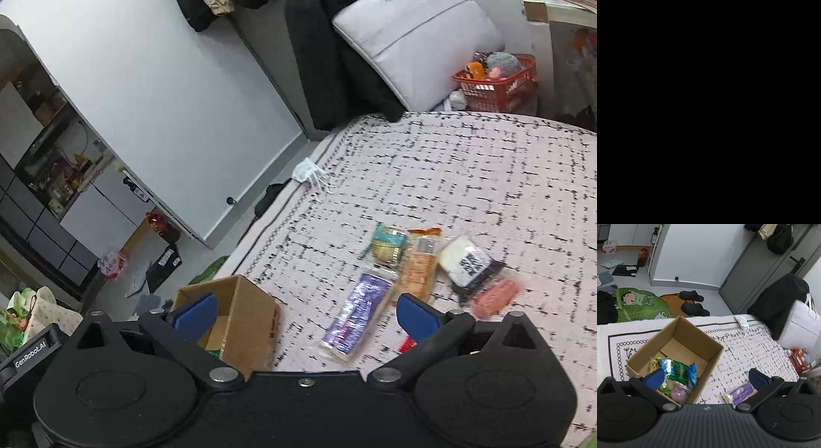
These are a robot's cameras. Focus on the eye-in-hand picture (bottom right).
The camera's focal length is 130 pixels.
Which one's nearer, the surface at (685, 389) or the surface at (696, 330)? The surface at (685, 389)
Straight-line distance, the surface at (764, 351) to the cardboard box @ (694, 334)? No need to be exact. 37 centimeters
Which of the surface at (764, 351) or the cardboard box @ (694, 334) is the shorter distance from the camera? The cardboard box @ (694, 334)
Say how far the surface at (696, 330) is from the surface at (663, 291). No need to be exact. 107 centimeters
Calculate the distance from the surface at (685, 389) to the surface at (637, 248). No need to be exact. 239 centimeters
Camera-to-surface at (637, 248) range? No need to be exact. 156 centimeters
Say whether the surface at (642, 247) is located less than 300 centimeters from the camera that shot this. Yep
